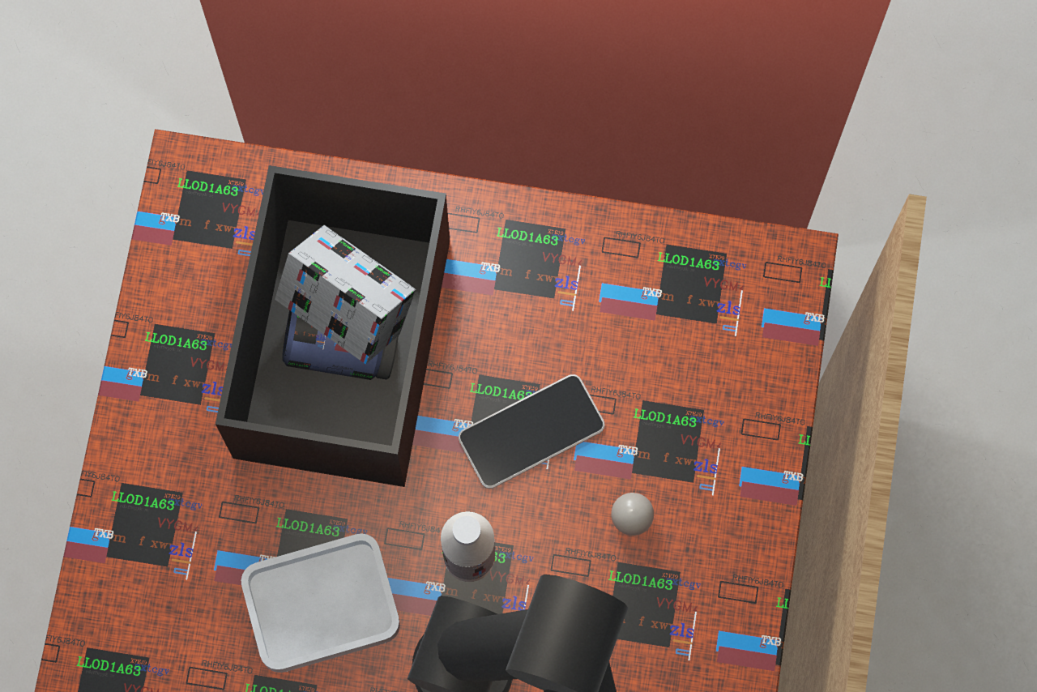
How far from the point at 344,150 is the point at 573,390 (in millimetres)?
896

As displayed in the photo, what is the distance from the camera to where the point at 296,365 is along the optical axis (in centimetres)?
275.4

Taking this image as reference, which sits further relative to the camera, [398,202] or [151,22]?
[151,22]

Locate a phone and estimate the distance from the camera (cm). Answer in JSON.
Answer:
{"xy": [531, 431], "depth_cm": 279.1}

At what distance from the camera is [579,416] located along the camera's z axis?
2.795 meters

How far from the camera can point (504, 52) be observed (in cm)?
310.5

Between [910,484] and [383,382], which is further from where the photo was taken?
[910,484]

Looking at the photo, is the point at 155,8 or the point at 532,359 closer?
the point at 532,359

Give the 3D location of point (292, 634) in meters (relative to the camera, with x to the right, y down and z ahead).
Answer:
(-0.253, 0.324, 2.734)

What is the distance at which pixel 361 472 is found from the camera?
8.991 ft

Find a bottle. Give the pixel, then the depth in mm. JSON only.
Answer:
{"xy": [468, 546], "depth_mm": 2623}

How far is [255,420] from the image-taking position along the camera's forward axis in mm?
2800

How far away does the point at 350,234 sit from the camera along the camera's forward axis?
2.859 m

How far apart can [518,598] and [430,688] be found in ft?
0.664

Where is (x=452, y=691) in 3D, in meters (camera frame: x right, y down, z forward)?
(-0.069, 0.361, 2.541)

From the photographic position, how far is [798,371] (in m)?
2.818

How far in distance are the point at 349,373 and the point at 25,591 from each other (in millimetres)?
1002

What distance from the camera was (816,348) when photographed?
282.5 cm

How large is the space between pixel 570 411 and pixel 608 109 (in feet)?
1.944
